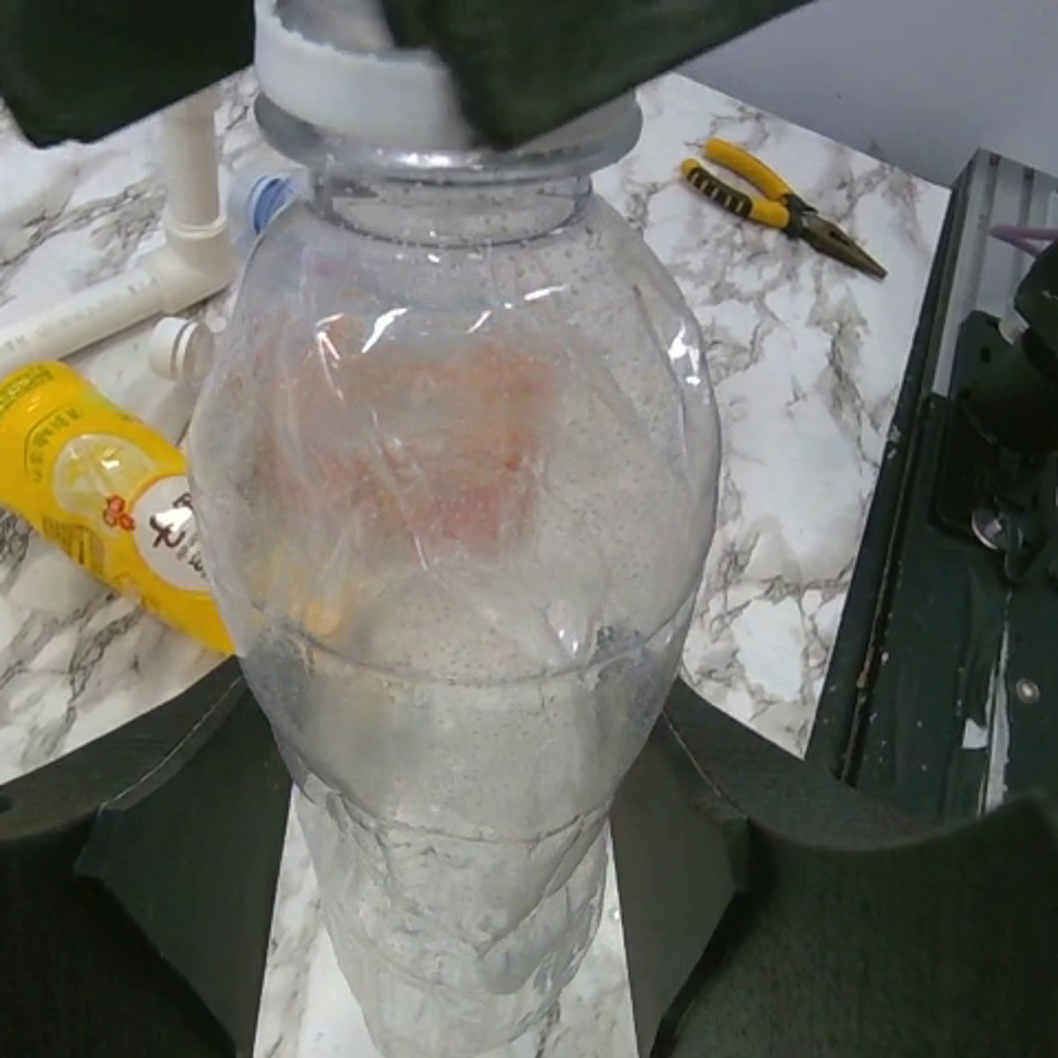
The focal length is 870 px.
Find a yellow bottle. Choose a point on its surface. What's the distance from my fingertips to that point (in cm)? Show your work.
Where the fingertips would meet: at (450, 649), depth: about 14.9 cm
Yellow bottle: at (45, 446), depth: about 34.3 cm
Forward = object depth - fingertip depth = 34.3 - 14.9 = 19.4 cm
Right of the fingertips: about -17.1 cm
Down from the fingertips: about -5.6 cm
Straight-line distance = sqrt(forward^2 + right^2 + down^2) = sqrt(19.4^2 + (-17.1)^2 + (-5.6)^2) = 26.5 cm
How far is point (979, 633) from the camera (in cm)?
45.6
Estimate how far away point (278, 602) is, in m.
0.086
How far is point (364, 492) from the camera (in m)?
0.082
